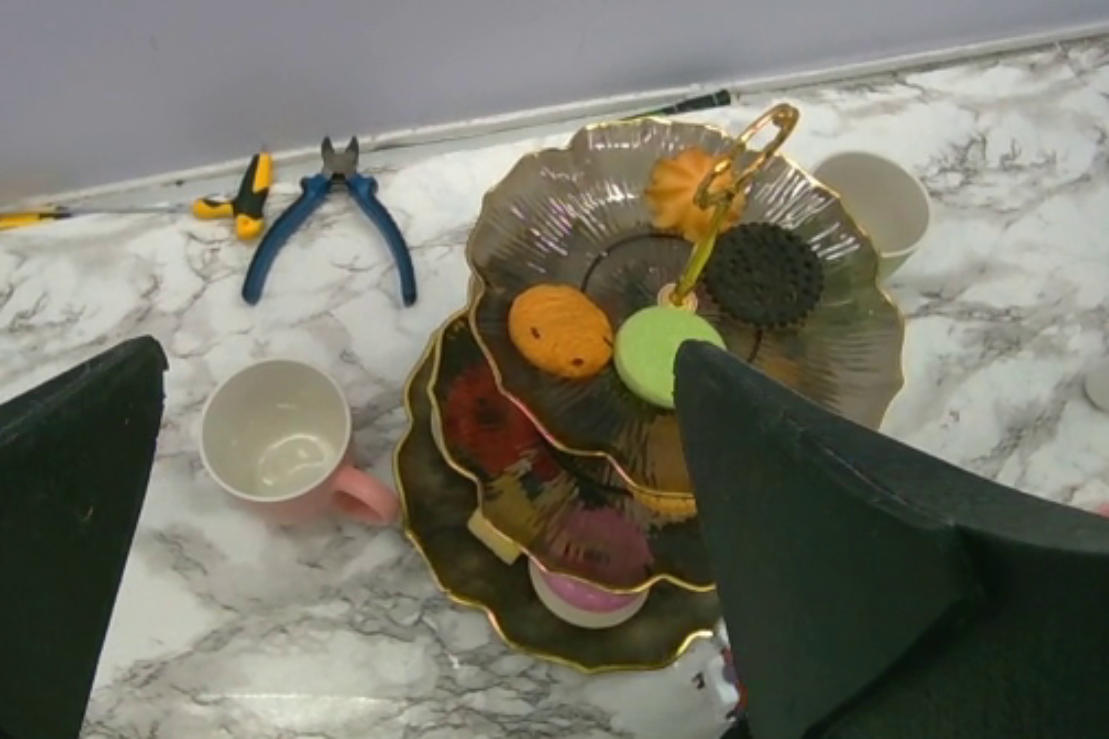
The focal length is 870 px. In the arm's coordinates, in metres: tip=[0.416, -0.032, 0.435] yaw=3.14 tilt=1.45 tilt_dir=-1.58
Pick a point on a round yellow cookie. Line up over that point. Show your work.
Round yellow cookie: pixel (560, 328)
Where the gripper would land: (430, 673)
Gap right in the picture ≈ 0.051 m
Gap up in the picture ≈ 0.091 m
Picture right, in the arm's axes = (cos(yaw), sin(yaw)) = (cos(3.14), sin(3.14)) = (-1.000, 0.002)
Picture up, in the arm's axes = (-sin(yaw), cos(yaw)) = (-0.002, -1.000)
Move = gap right × picture right + gap up × picture up = 0.051 × (-1.000, 0.002) + 0.091 × (-0.002, -1.000) = (-0.051, -0.091) m
Target = tip + move = (0.416, -0.032) + (-0.051, -0.091) = (0.365, -0.123) m
Distance to move = √((-0.051)² + (-0.091)²) = 0.104 m
Lined up already (within 0.02 m)? 0.104 ≥ 0.02, so no
